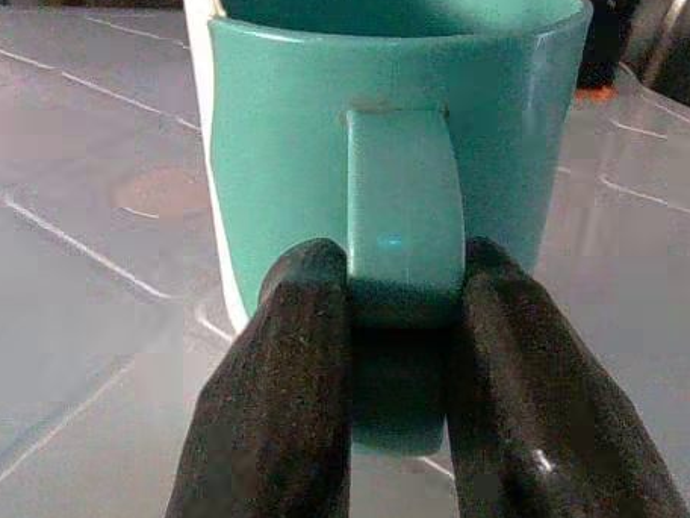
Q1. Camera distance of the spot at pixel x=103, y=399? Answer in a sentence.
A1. From the lens, the spot at pixel x=103, y=399 is about 6.3 in away.

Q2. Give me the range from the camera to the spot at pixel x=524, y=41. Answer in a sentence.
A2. The spot at pixel x=524, y=41 appears at a camera distance of 3.9 in.

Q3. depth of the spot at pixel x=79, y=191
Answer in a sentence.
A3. From the viewpoint of this photo, the spot at pixel x=79, y=191 is 9.9 in away.

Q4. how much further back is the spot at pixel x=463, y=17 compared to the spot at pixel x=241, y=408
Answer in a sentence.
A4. Along the optical axis, the spot at pixel x=463, y=17 is offset behind the spot at pixel x=241, y=408 by 4.2 in.

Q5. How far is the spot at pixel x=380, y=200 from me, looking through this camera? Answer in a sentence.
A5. The scene depth at the spot at pixel x=380, y=200 is 3.2 in.

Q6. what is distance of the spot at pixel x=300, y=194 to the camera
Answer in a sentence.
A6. From the lens, the spot at pixel x=300, y=194 is about 4.4 in away.

